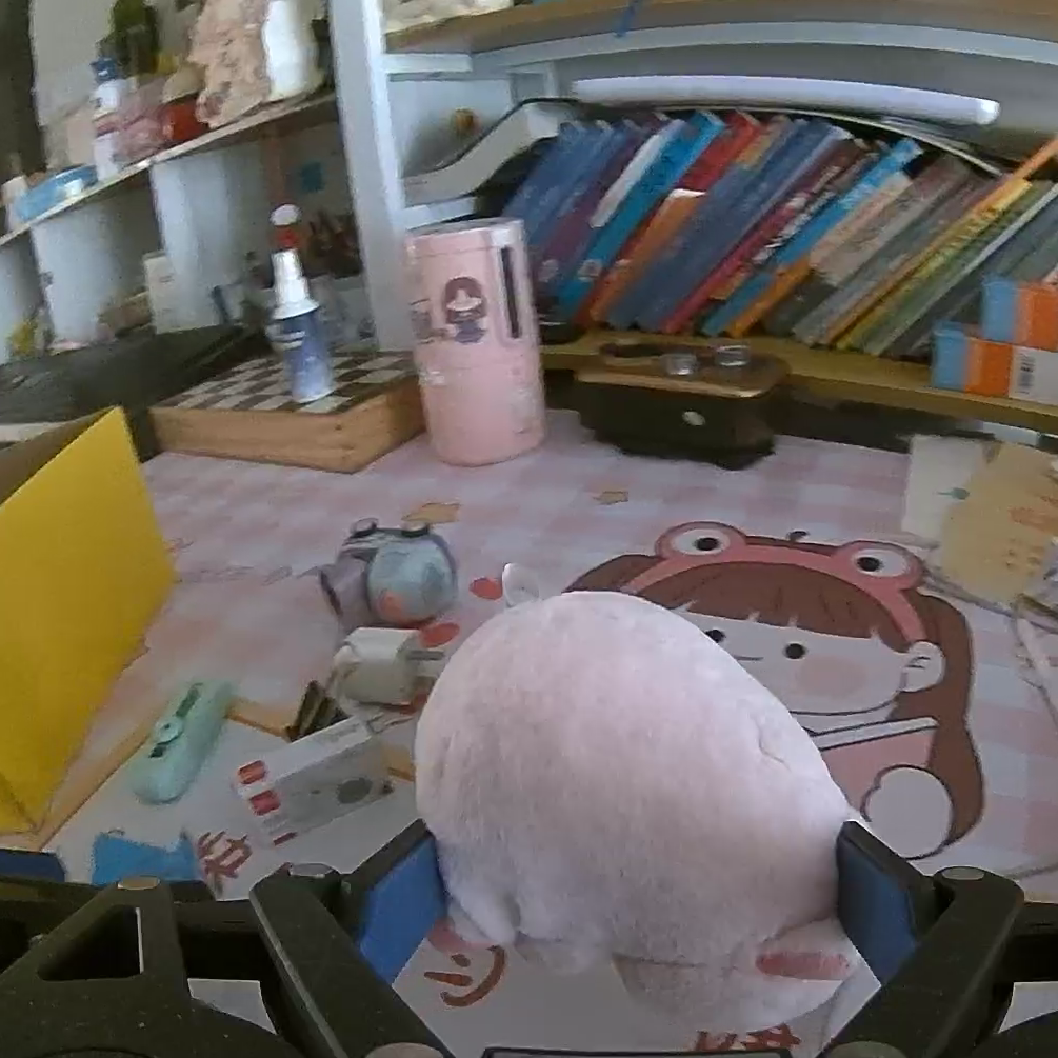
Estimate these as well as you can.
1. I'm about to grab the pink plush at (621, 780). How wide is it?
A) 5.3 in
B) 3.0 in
B
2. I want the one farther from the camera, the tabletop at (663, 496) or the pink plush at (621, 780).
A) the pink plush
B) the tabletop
B
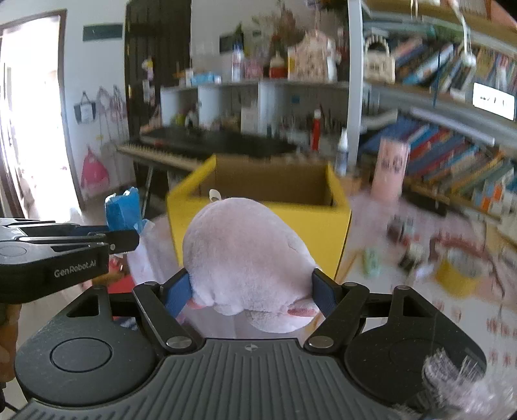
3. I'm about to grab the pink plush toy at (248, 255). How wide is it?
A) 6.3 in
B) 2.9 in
B
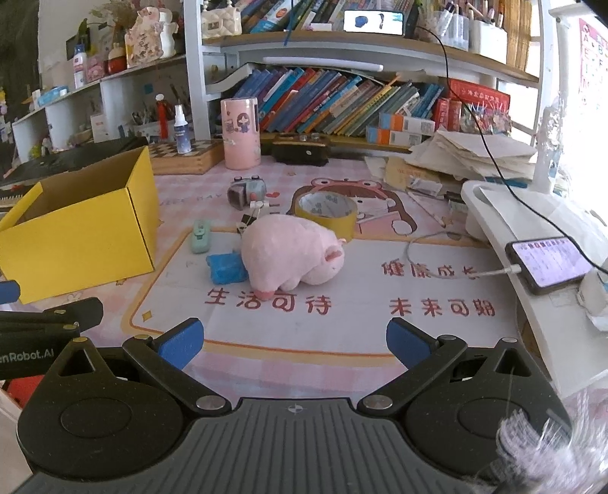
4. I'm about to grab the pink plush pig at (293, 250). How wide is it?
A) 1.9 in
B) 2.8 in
B
